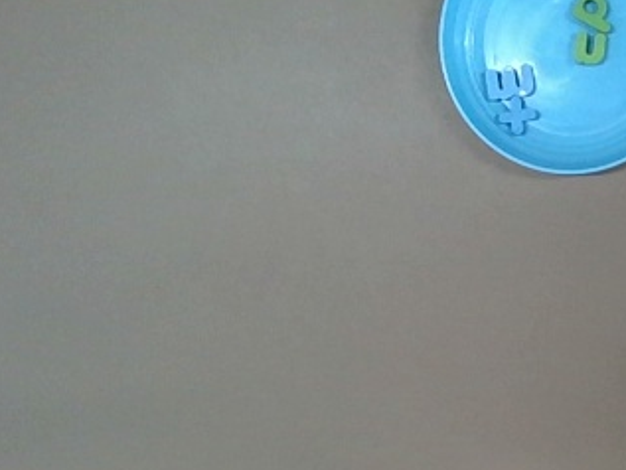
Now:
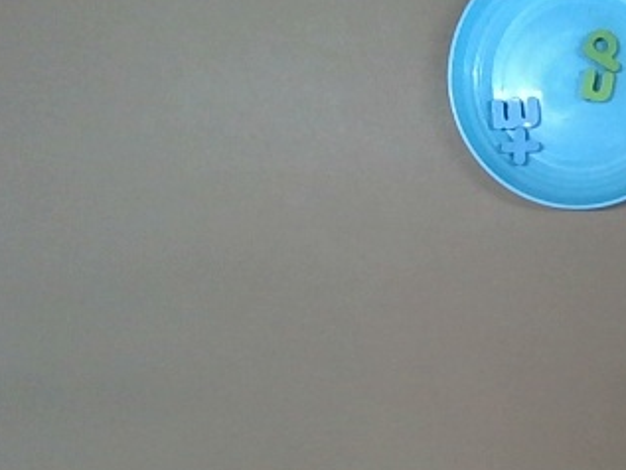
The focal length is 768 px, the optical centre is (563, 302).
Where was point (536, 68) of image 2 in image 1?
[527, 35]
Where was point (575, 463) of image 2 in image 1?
[594, 428]
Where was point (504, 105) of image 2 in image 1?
[498, 75]
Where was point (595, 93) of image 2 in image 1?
[588, 56]
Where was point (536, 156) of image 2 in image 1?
[533, 125]
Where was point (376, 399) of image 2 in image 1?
[392, 379]
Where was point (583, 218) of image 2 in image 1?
[585, 183]
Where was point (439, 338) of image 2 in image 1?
[450, 314]
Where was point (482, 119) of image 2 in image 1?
[477, 91]
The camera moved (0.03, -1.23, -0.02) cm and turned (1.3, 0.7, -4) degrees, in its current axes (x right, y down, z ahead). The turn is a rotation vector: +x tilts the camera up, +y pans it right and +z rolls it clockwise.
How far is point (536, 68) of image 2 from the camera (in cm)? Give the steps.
Match in image 1: (527, 35)
Lens distortion: small
Corrected for the turn = (527, 35) rotated by (-1.3, -0.7, 4) degrees = (536, 52)
Disparity in y = 52 − 68 = -16 px
Pixels from centre = 52 − 302 = -250 px
Depth = (focal length × move down − pixels from centre × move ahead) / disparity = (768 × (-1.23) − (-250) × (-0.02)) / (-16) = (-944.64 − 5) / (-16) = -949.64 / (-16) = 59.4 cm
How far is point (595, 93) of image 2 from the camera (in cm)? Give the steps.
Match in image 1: (588, 56)
Lens distortion: small
Corrected for the turn = (588, 56) rotated by (-1.3, -0.7, 4) degrees = (595, 77)
Disparity in y = 77 − 93 = -16 px
Pixels from centre = 77 − 302 = -225 px
Depth = (focal length × move down − pixels from centre × move ahead) / disparity = (768 × (-1.23) − (-225) × (-0.02)) / (-16) = (-944.64 − 4.5) / (-16) = -949.14 / (-16) = 59.3 cm
